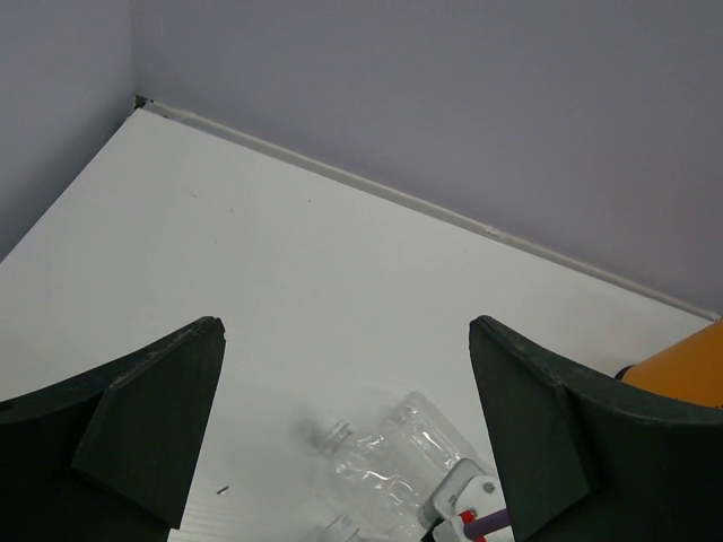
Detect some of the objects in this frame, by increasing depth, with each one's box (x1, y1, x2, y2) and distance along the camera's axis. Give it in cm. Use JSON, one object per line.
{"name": "clear plastic bottle", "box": [320, 413, 424, 542], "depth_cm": 43.3}
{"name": "clear plastic bottle", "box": [380, 392, 493, 505], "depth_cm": 47.8}
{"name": "orange object", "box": [621, 321, 723, 410], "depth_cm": 53.5}

